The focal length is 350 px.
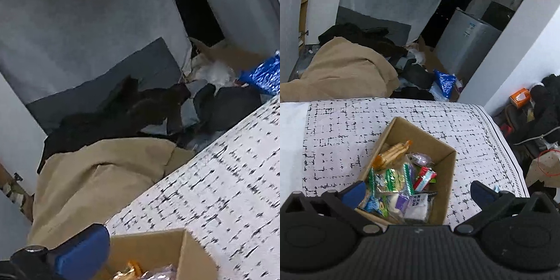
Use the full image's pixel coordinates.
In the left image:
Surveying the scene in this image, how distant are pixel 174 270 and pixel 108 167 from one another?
0.56 meters

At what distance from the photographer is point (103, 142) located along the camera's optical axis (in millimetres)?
1066

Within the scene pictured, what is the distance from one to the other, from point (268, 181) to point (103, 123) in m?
1.26

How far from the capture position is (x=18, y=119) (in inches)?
72.50

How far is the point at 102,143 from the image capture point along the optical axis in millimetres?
1058

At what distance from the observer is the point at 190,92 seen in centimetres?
159.6

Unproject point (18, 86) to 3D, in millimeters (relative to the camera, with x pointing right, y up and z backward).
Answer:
(-696, 297, -1901)

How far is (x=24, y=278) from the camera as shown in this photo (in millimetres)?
78

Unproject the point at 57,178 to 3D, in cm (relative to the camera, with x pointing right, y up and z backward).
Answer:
(-25.8, -11.7, -106.8)

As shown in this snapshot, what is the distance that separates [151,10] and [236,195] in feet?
5.47

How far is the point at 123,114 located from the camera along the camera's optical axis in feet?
5.42

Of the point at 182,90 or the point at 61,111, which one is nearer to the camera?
the point at 182,90

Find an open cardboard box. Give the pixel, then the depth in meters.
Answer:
(194, 271), 0.343 meters

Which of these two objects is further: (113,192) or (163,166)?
(163,166)

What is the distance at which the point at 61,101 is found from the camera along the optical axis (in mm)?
1940

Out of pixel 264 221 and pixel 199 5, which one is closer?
pixel 264 221

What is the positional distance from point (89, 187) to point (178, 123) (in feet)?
2.35

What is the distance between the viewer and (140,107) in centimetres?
162.3
